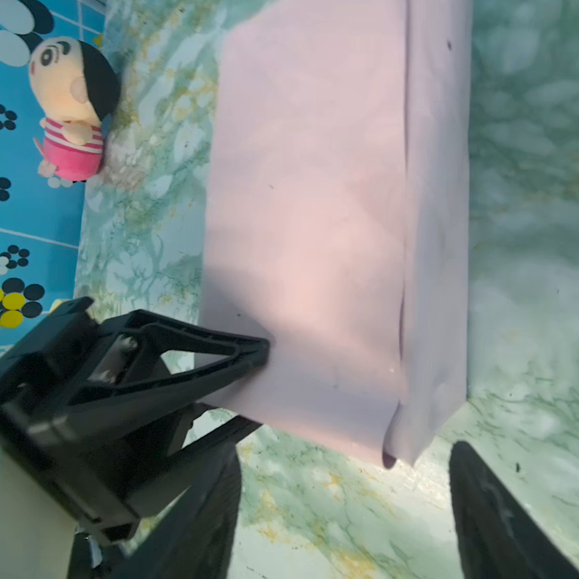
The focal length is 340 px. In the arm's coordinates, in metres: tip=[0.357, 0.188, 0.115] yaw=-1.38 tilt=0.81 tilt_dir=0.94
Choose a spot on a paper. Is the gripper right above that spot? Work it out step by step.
Paper: pixel (302, 207)
Spot straight below the gripper: (389, 430)
Error right in the image ≈ -0.042 m
Error up in the image ≈ 0.082 m
Image right, in the arm's axes = (cos(yaw), sin(yaw)) = (cos(-1.38), sin(-1.38)) = (0.190, -0.982)
Image up, in the arm's axes = (-sin(yaw), cos(yaw)) = (0.982, 0.190)
Move = error right * image right + error up * image up = -0.042 * (0.190, -0.982) + 0.082 * (0.982, 0.190) = (0.073, 0.057) m
Target = tip + move = (0.357, 0.188) + (0.073, 0.057) = (0.430, 0.245) m
Length of the move = sqrt(0.073^2 + 0.057^2) = 0.093 m
Lined up (within 0.02 m)? 0.093 >= 0.02, so no
